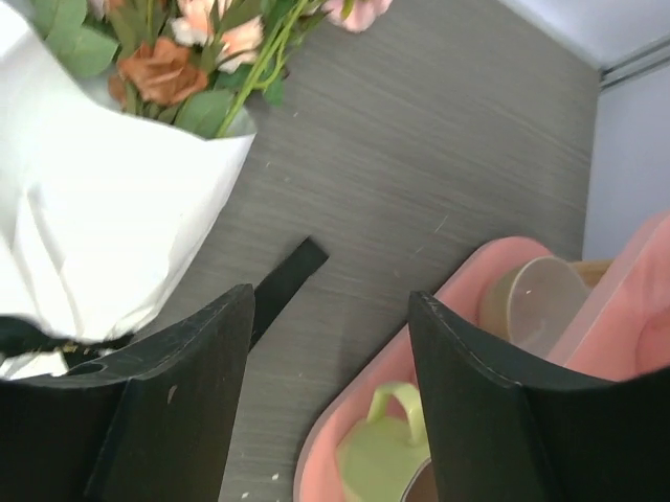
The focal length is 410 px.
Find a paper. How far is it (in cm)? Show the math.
Pixel: (112, 198)
Endpoints: (5, 315), (108, 109)
Span in pixels = sqrt((108 - 5)^2 + (315 - 109)^2) = 230 px
Real span ≈ 13.4 cm
Depth = focal length * real span / span in pixels = 410 * 13.4 / 230 = 23.9 cm
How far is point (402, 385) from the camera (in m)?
0.27
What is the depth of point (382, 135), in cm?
42.0
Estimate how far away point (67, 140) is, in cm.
24.1
